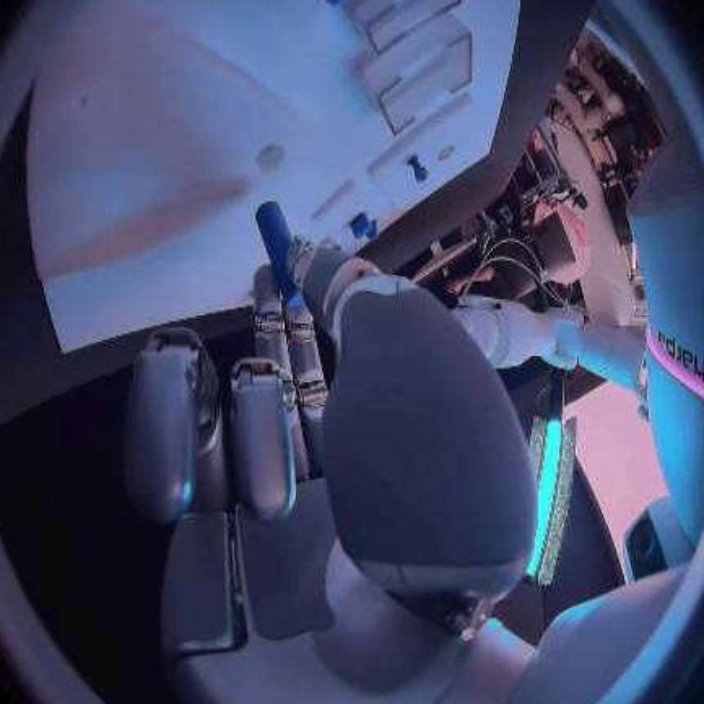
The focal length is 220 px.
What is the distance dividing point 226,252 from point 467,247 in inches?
72.81

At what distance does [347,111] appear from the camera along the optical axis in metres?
0.105

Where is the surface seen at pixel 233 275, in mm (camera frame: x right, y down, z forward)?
(-124, -64, 204)

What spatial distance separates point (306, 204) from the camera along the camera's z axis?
17.3 centimetres

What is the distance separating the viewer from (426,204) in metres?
0.318

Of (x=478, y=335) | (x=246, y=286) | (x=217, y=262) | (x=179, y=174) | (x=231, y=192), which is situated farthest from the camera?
(x=478, y=335)

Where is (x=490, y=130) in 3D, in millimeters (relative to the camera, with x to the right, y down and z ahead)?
(169, -213, 182)

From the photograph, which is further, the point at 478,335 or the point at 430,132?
the point at 478,335

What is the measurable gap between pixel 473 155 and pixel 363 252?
0.737 feet

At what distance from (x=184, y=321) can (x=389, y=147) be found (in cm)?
25.9

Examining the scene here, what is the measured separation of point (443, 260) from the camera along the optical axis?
1644mm

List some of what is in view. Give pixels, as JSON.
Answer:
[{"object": "peg", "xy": [273, 233]}]

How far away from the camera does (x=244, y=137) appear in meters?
0.086

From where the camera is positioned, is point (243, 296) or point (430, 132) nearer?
point (430, 132)

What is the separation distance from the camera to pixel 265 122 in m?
0.086

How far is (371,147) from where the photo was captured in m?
0.147

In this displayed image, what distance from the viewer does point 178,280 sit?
0.489 feet

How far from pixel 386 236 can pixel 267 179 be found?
0.914ft
